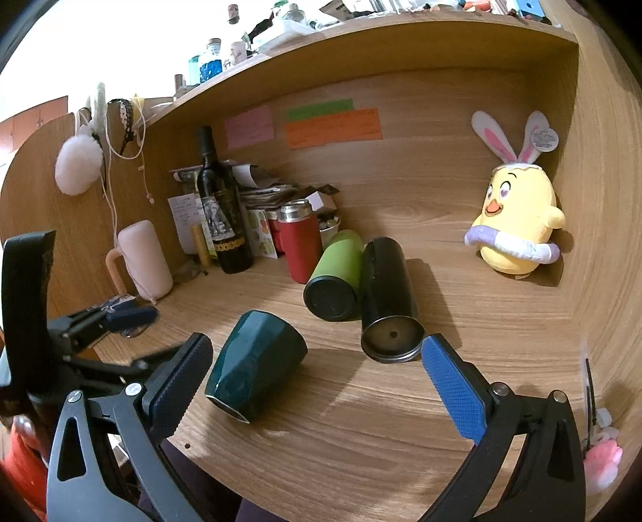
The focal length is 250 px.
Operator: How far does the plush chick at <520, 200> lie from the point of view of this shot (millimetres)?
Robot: The depth is 247 mm.
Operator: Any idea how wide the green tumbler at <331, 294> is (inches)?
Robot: Close to 2.3 in.
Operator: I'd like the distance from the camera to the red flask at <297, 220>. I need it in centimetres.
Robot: 35.7 cm.
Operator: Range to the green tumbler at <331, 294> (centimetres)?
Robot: I'd say 29.1 cm.
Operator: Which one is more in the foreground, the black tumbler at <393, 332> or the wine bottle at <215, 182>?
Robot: Looks like the black tumbler.
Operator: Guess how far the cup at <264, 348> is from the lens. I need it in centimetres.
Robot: The cup at <264, 348> sits about 19.6 cm away.
